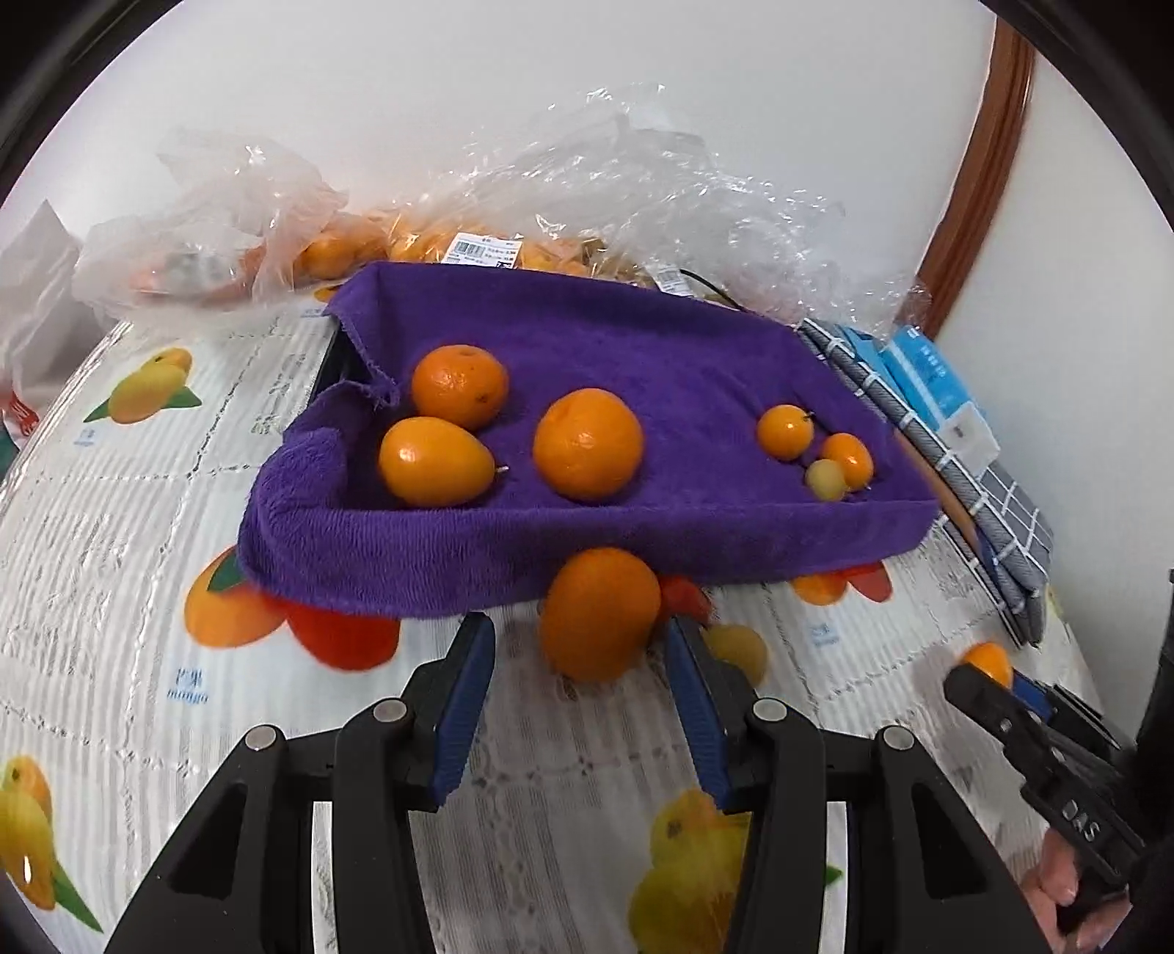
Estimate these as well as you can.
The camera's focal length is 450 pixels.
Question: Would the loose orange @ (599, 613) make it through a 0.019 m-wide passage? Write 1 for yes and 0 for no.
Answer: 0

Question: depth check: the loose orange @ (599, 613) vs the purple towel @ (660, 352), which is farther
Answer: The purple towel

